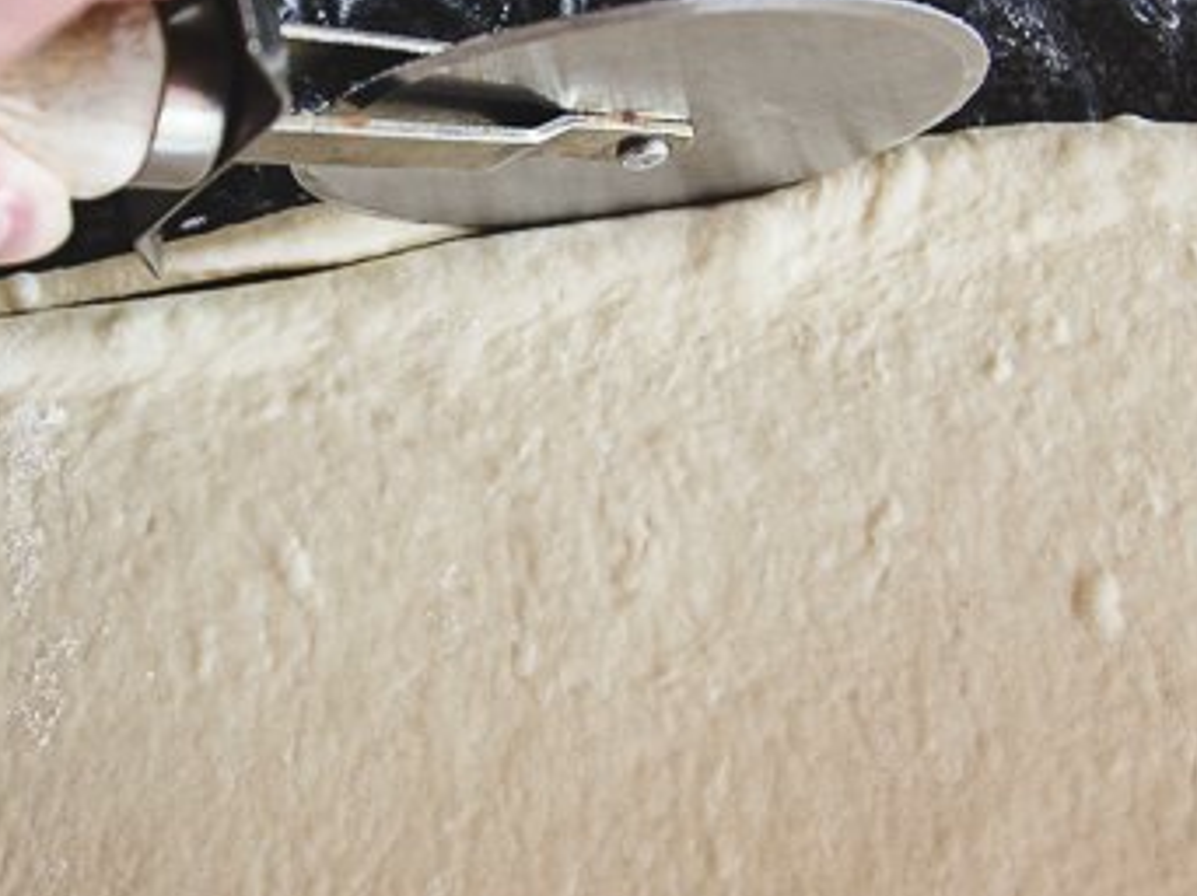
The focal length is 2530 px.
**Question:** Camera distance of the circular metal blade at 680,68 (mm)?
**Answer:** 349mm

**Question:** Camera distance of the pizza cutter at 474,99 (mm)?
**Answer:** 349mm

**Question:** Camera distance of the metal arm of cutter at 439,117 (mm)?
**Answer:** 350mm

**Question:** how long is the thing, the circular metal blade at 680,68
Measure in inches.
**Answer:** 3.9in

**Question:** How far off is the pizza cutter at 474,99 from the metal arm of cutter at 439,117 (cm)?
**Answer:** 0.6cm

